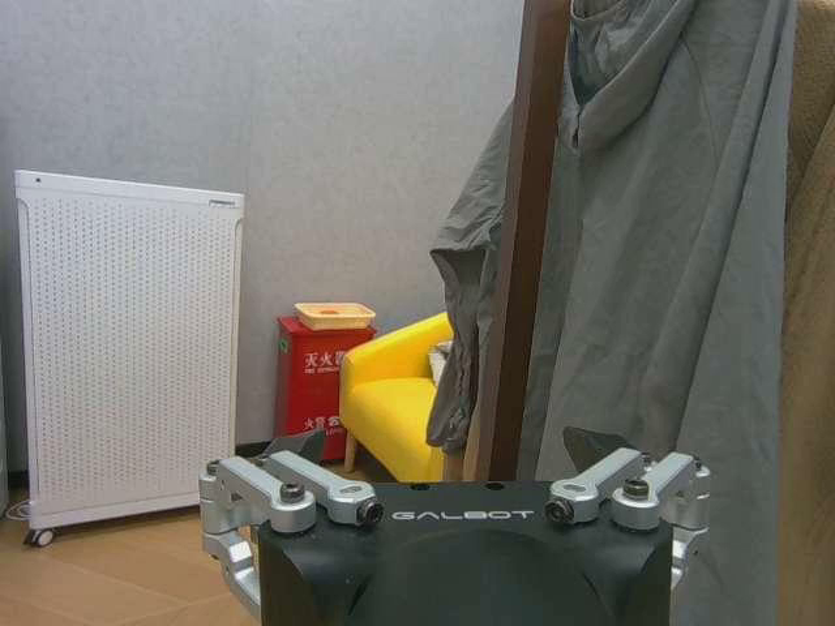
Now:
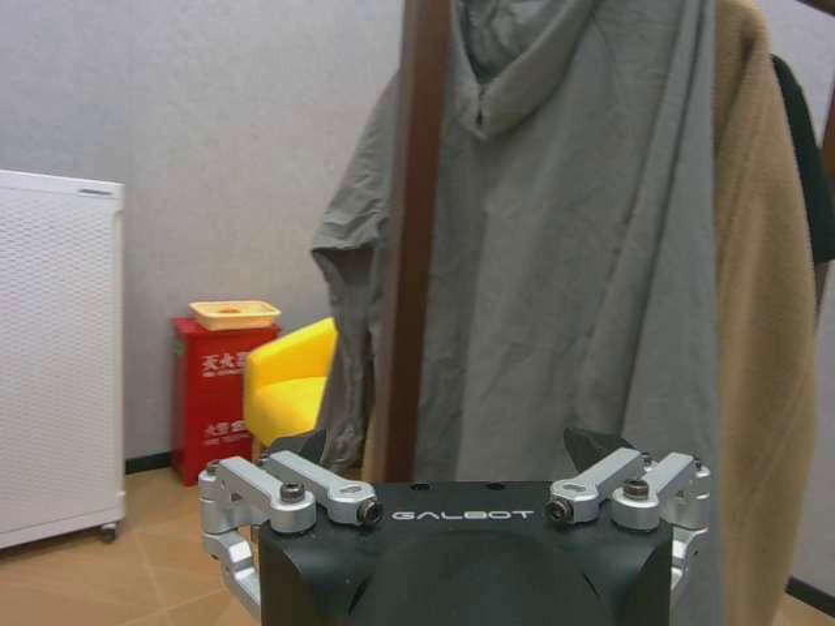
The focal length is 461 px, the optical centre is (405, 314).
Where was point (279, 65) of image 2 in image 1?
[381, 81]
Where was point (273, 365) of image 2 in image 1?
[367, 365]
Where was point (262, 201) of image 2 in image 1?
[361, 209]
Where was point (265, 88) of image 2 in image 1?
[367, 102]
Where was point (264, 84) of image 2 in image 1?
[366, 98]
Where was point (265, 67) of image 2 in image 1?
[368, 83]
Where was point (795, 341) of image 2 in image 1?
out of view
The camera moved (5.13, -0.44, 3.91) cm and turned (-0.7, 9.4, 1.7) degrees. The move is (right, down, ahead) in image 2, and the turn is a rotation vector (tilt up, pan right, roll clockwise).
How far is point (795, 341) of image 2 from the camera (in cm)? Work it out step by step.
In image 1: out of view, so can't triangulate
Depth: about 31.7 cm
